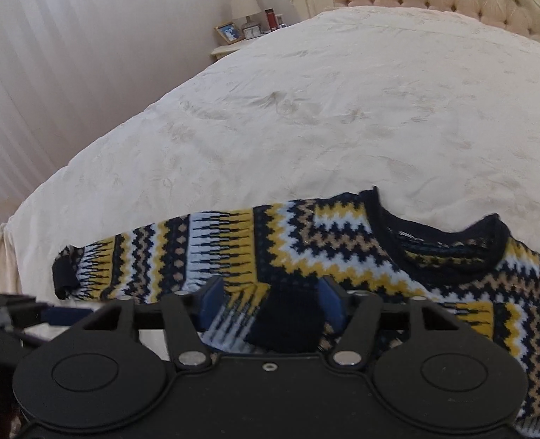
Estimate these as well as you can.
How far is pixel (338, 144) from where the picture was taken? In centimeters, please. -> 34.0cm
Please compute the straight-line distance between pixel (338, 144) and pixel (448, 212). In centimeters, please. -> 17.3cm
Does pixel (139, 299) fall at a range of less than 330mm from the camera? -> yes
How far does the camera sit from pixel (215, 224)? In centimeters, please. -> 29.1cm
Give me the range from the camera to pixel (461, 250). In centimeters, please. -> 19.4cm
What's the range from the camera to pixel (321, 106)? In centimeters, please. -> 41.9cm
